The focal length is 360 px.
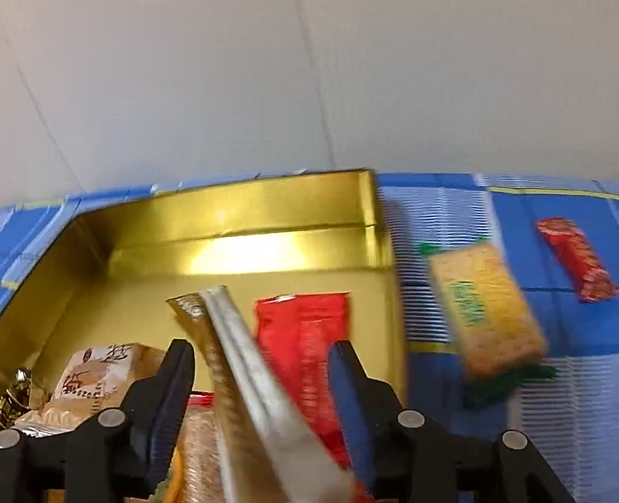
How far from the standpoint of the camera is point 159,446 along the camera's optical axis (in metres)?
0.069

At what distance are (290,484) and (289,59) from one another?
13.17 inches

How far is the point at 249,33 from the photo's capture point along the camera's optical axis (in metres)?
0.297

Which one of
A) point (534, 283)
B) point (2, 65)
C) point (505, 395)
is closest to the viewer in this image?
point (505, 395)

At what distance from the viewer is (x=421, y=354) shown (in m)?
0.194

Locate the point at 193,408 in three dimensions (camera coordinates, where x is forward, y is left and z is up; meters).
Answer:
(0.164, 0.057, -0.080)

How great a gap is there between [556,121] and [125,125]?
1.615ft

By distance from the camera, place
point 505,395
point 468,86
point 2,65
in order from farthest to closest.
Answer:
1. point 2,65
2. point 468,86
3. point 505,395

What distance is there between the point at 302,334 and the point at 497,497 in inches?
5.88

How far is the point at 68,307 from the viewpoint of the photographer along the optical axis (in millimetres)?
270

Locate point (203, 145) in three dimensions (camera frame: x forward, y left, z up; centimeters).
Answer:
(39.2, 12.1, 12.3)

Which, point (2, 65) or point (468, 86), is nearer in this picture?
point (468, 86)

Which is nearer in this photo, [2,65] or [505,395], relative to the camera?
[505,395]

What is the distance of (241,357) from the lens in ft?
0.586

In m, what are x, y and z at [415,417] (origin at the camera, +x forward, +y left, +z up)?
(0.078, -0.027, -0.039)

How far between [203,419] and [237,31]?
0.326 metres

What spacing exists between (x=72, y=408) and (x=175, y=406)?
10.7cm

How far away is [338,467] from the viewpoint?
13.5cm

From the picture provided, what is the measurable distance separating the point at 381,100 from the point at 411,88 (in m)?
0.032

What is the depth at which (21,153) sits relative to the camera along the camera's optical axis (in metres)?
0.441

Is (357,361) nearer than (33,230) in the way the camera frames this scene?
Yes

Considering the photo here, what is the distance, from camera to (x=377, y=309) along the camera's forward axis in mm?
222

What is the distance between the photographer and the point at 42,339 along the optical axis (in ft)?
0.777
